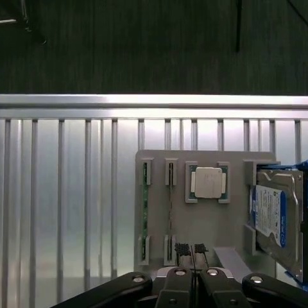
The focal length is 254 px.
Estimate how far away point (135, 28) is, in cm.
125.1
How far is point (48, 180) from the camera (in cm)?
37.2
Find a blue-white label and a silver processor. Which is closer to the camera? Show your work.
Blue-white label: at (272, 215), depth ≈ 28.9 cm
Silver processor: at (207, 183), depth ≈ 36.0 cm
Depths: 28.9 < 36.0
Answer: blue-white label
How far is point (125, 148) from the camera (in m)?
0.378
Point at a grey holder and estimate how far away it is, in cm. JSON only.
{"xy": [230, 160], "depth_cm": 37.6}
